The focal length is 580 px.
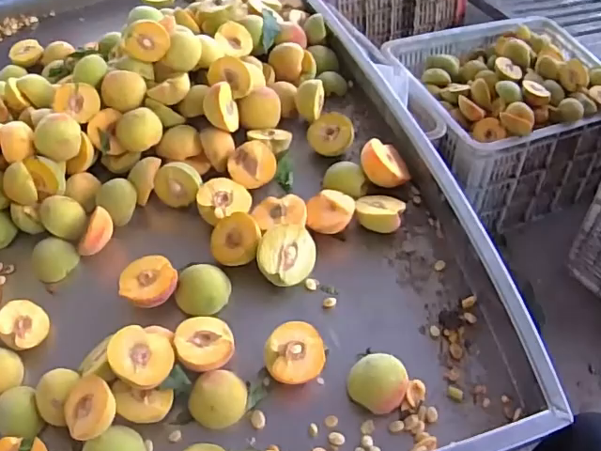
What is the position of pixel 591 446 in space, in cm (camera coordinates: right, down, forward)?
(29.9, 19.1, 48.2)

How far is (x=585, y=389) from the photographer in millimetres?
1006

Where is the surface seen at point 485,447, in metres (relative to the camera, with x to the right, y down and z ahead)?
(0.182, 0.190, 0.487)

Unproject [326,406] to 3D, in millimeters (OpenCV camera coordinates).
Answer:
(31, 177, 560)

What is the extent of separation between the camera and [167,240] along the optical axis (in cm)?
73.2

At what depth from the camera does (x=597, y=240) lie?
1061mm

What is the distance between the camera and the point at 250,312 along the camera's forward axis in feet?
2.04

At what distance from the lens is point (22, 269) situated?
2.260 feet

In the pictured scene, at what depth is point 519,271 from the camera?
3.929ft

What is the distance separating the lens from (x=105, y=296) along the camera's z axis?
0.69m

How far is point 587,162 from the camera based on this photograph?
1.20 metres

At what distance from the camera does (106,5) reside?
3.687ft
